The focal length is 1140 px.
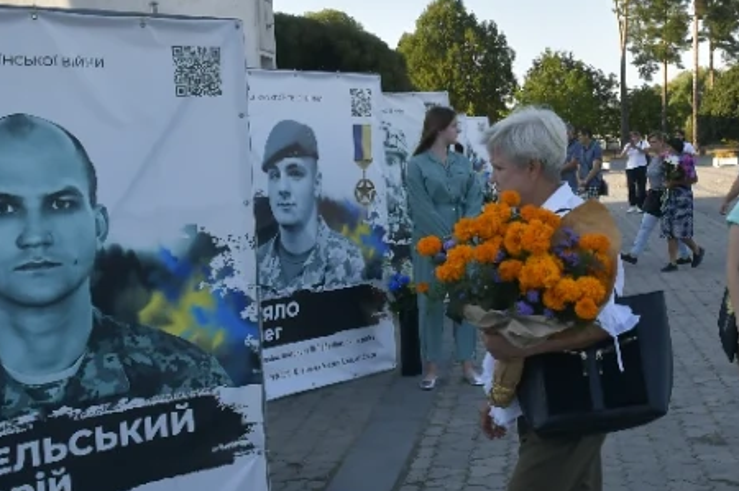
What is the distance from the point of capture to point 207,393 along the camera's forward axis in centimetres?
498

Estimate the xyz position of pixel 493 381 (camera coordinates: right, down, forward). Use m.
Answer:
(0.36, 0.40, 3.32)

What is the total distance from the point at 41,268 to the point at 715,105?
66.7m

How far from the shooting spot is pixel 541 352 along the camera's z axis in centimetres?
316

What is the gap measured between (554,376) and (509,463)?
305 cm

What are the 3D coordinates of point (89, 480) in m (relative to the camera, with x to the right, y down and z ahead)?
(-1.08, 0.92, 4.61)

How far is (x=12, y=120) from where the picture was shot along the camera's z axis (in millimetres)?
4425

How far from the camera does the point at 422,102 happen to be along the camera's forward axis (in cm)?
1097

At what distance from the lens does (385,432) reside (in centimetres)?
698

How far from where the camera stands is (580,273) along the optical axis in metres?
3.09

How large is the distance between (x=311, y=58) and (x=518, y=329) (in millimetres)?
38833

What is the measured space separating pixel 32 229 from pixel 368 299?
180 inches

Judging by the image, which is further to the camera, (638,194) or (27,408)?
(638,194)

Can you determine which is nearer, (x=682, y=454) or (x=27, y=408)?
(x=27, y=408)

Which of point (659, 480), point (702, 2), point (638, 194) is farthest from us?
point (702, 2)

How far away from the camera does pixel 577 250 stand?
10.1ft

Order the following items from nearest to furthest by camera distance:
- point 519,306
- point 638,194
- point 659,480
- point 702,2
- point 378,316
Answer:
point 519,306
point 659,480
point 378,316
point 638,194
point 702,2

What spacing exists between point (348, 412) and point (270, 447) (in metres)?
0.93

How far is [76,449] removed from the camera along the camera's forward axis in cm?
458

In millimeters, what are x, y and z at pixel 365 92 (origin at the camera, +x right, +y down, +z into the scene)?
(-21, -1179, 8904)

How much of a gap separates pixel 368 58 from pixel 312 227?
34.8 metres

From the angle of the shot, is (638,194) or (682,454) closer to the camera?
(682,454)

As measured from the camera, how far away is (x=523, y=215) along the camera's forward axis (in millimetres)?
3138
